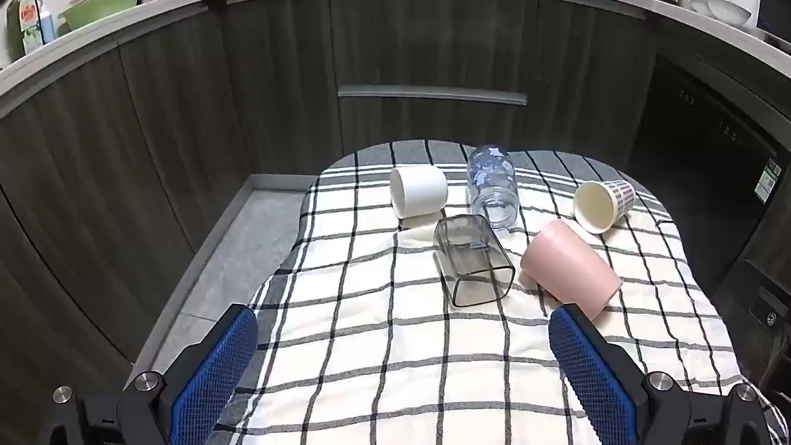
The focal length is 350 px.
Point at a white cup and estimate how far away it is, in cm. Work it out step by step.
Location: (418, 186)
Edge pixels: (414, 165), (423, 215)
Span in pixels = √((423 - 414)² + (215 - 165)²) = 51 px
Physical span ≈ 6.7 cm
Distance = focal length × physical span / span in pixels = 350 × 6.7 / 51 = 46.0 cm
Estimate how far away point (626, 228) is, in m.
0.462
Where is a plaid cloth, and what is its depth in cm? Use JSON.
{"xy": [386, 414], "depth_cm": 27.3}
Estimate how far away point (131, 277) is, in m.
0.663
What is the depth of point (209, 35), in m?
0.894
